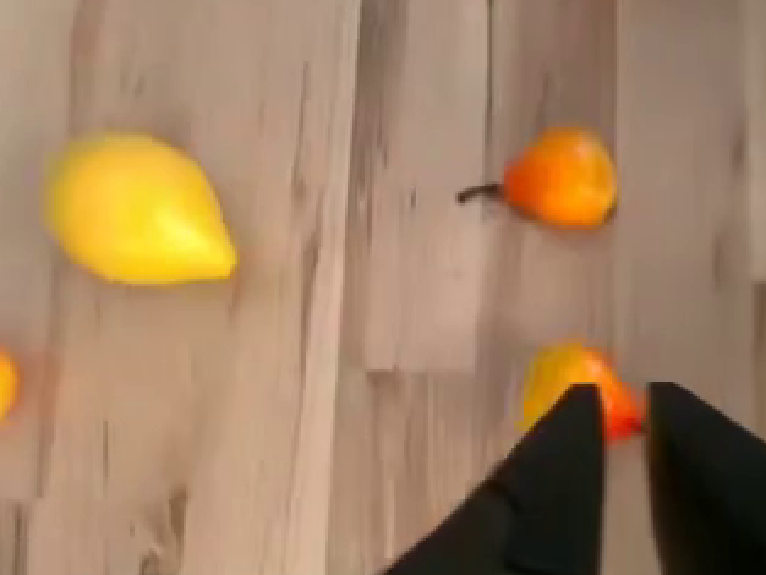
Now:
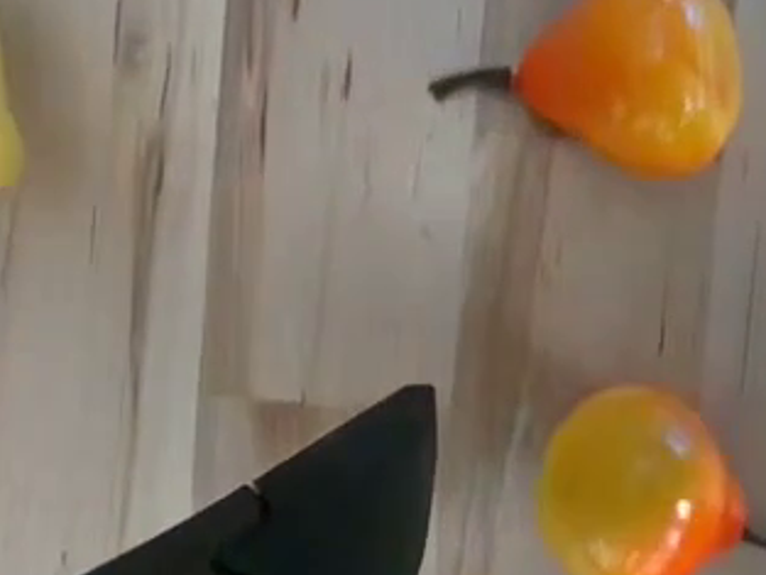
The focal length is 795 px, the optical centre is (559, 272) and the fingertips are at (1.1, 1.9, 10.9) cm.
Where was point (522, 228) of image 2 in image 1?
[509, 267]
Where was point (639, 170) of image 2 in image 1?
[568, 230]
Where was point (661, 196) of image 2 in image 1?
[582, 244]
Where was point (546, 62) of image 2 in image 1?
[515, 179]
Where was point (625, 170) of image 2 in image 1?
[561, 231]
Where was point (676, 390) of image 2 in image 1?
[598, 351]
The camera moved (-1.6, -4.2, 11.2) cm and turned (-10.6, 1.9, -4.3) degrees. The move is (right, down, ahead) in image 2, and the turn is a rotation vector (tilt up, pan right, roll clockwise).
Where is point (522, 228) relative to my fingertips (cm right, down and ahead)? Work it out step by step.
Match in image 1: (509, 267)
Lens distortion: small
Corrected for the turn = (509, 267) rotated by (10.6, -1.9, 4.3) degrees = (487, 113)
Parallax in y = 113 - 228 = -115 px
Pixels from centre = 113 - 272 = -159 px
Depth = (focal length * move down - pixels from centre * move ahead) / parallax = (795 * (-4.2) - (-159) * 11.2) / (-115) = (-3339 - (-1780.8)) / (-115) = -1558.2 / (-115) = 13.5 cm
Right of the camera = (x - centre x) * depth / focal length = (522 - 559) * 13.5 / 795 = -0.6 cm
Down from the camera = (y - centre y) * depth / focal length = (228 - 272) * 13.5 / 795 = -0.7 cm
Offset = (right, down, depth) - fingertips = (-0.6, -0.7, 13.5) - (1.1, 1.9, 10.9) = (-1.7, -2.6, 2.6) cm
Between the fingers? no
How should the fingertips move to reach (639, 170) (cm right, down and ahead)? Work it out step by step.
Match in image 1: (568, 230)
Lens distortion: small
Corrected for the turn = (568, 230) rotated by (10.6, -1.9, 4.3) degrees = (550, 79)
Parallax in y = 79 - 170 = -91 px
Pixels from centre = 79 - 272 = -193 px
Depth = (focal length * move down - pixels from centre * move ahead) / parallax = (795 * (-4.2) - (-193) * 11.2) / (-91) = (-3339 - (-2161.6)) / (-91) = -1177.4 / (-91) = 12.9 cm
Right of the camera = (x - centre x) * depth / focal length = (639 - 559) * 12.9 / 795 = 1.3 cm
Down from the camera = (y - centre y) * depth / focal length = (170 - 272) * 12.9 / 795 = -1.7 cm
Offset = (right, down, depth) - fingertips = (1.3, -1.7, 12.9) - (1.1, 1.9, 10.9) = (0.2, -3.6, 2.0) cm
Between the fingers? no
